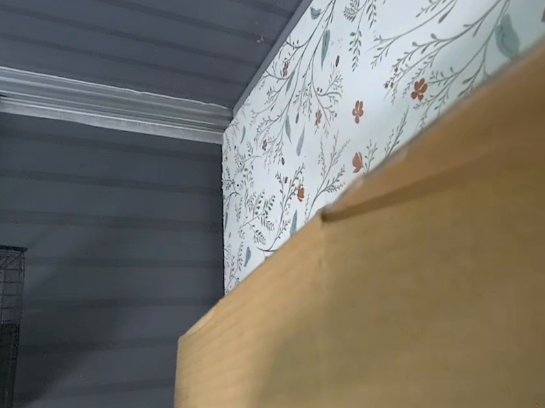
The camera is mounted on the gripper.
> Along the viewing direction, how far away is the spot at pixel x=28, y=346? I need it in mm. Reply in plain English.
Measured from the camera, the spot at pixel x=28, y=346 is 603 millimeters away.
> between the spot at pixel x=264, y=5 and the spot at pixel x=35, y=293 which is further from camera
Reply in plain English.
Of the two, the spot at pixel x=264, y=5 and the spot at pixel x=35, y=293, the farther is the spot at pixel x=35, y=293.
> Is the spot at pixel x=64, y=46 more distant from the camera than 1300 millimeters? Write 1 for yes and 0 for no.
0
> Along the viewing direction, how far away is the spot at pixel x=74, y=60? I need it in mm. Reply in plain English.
The distance from the camera to the spot at pixel x=74, y=60 is 634 millimeters.
